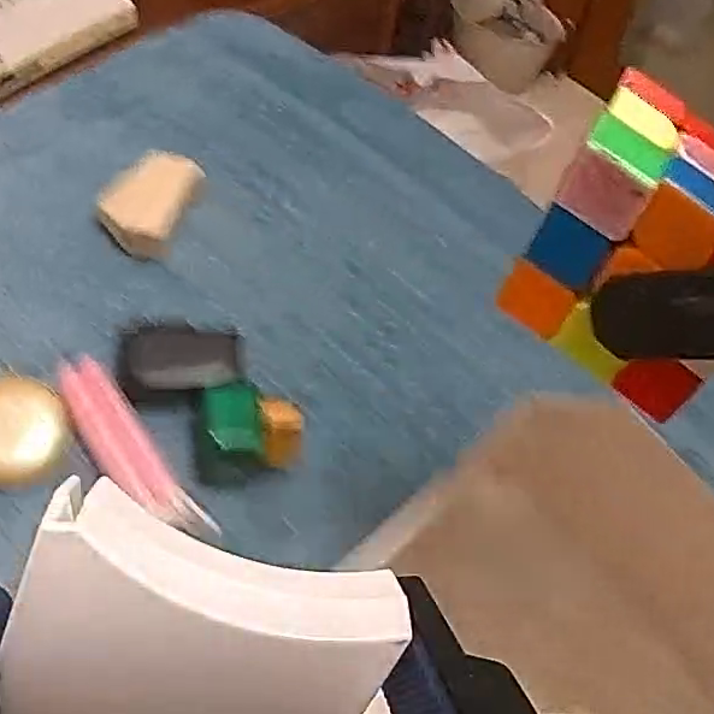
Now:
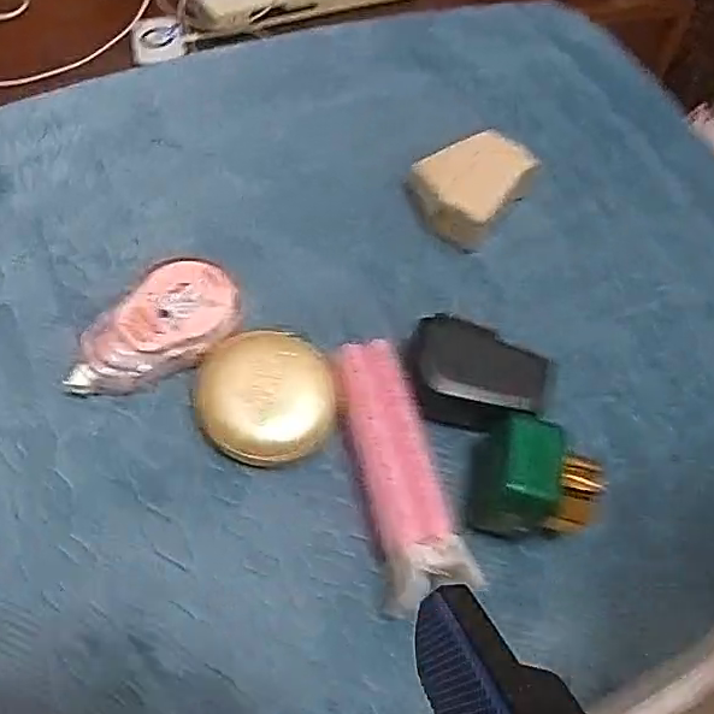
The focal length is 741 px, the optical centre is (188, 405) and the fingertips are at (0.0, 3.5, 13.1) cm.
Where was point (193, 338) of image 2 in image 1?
out of view
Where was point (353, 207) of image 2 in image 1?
[60, 255]
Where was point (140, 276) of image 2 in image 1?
out of view
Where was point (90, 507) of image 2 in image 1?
out of view
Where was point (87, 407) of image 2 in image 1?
out of view
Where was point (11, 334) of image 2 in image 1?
out of view
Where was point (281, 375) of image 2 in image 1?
[19, 411]
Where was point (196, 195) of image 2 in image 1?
out of view
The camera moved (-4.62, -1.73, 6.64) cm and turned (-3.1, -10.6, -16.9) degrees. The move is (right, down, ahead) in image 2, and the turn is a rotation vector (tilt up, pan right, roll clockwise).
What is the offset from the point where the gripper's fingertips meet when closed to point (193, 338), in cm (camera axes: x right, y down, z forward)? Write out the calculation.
In image 1: out of view, so can't triangulate
Depth ≈ 28.7 cm
Right of the camera = (x - centre x) × depth / focal length = (193 - 188) × 28.7 / 741 = 0.2 cm
Down from the camera = (y - centre y) × depth / focal length = (338 - 405) × 28.7 / 741 = -2.6 cm
Offset = (right, down, depth) - fingertips = (0.2, -2.6, 28.7) - (0.0, 3.5, 13.1) = (0.2, -6.1, 15.6) cm
Would closing now pinch that exact spot? no
